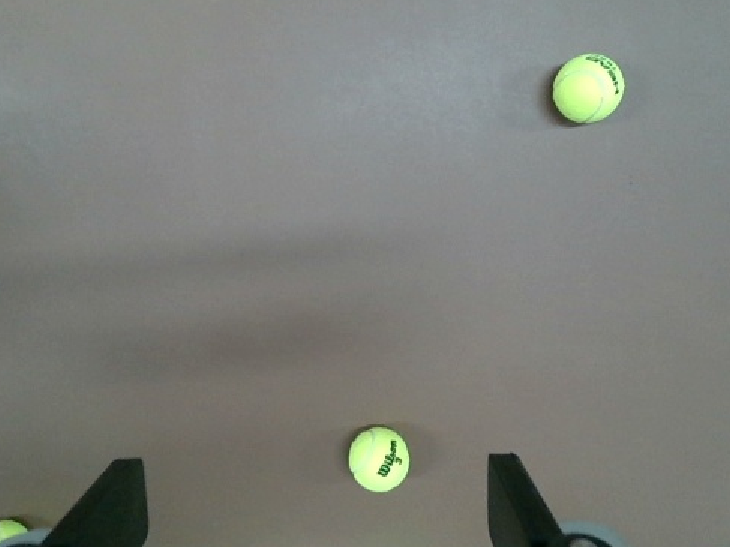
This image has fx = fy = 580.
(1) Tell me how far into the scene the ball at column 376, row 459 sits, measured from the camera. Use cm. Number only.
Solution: 63.7
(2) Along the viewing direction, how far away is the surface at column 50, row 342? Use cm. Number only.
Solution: 66.6
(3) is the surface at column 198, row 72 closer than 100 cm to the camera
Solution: yes
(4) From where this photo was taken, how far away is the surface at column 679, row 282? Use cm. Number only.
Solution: 65.4
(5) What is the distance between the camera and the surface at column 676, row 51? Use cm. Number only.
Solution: 60.1
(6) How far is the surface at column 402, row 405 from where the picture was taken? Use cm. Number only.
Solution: 68.4
